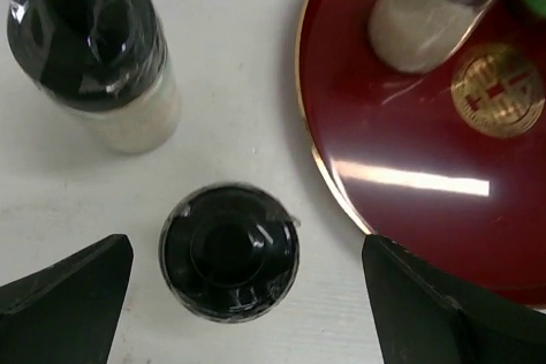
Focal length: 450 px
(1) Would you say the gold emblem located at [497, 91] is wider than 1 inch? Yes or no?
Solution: yes
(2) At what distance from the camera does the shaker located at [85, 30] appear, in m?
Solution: Depth: 0.181 meters.
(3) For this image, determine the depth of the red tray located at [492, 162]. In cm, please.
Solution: Roughly 31.1 centimeters from the viewpoint.
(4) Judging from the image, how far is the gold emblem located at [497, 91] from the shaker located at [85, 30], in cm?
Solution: I get 27.7 centimeters.
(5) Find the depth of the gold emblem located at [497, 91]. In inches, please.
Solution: The camera is 12.5 inches from the gold emblem located at [497, 91].
